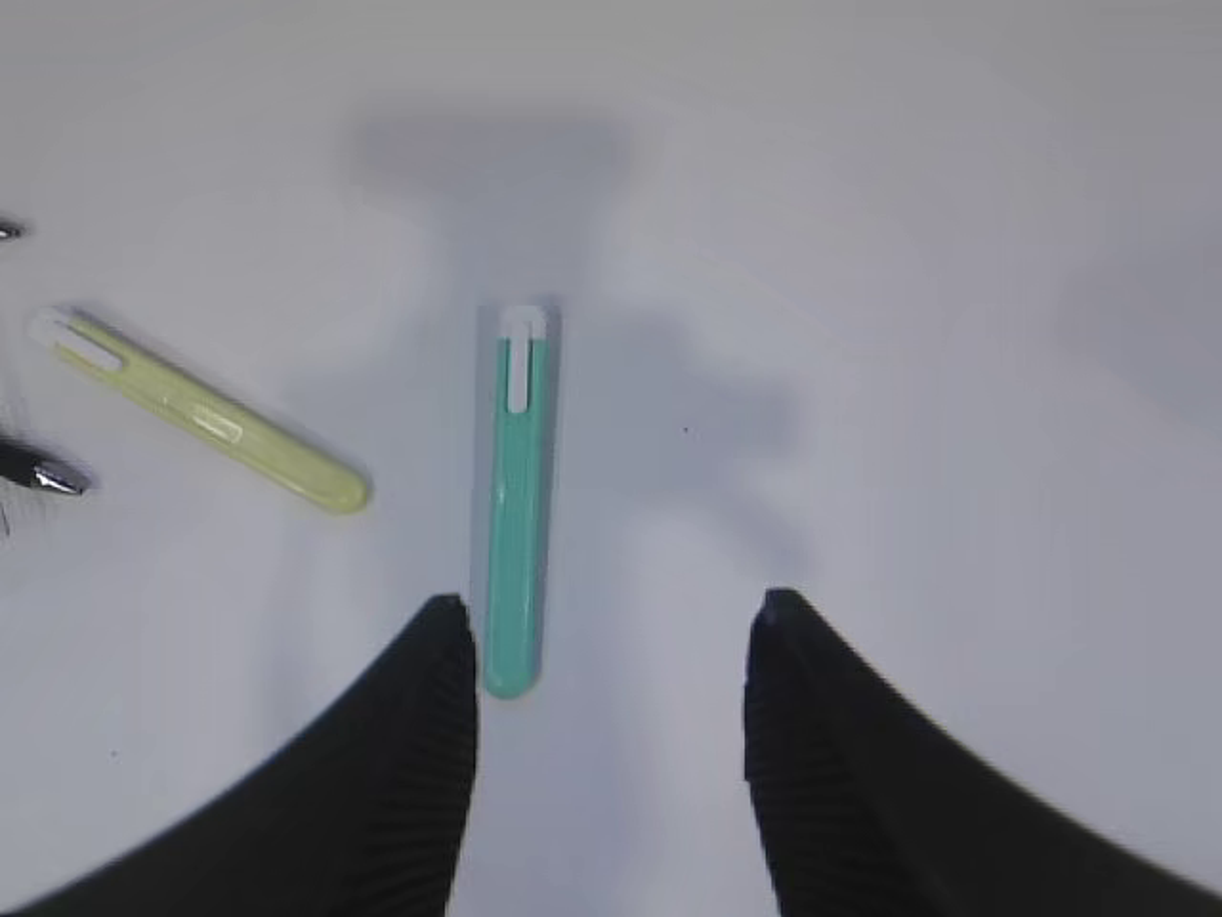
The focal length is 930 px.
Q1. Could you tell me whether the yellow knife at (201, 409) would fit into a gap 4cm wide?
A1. yes

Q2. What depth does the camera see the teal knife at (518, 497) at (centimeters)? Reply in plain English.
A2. Looking through the camera, the teal knife at (518, 497) is about 29.9cm away.

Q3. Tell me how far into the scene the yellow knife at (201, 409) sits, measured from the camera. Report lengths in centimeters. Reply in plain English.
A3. Looking through the camera, the yellow knife at (201, 409) is about 31.2cm away.

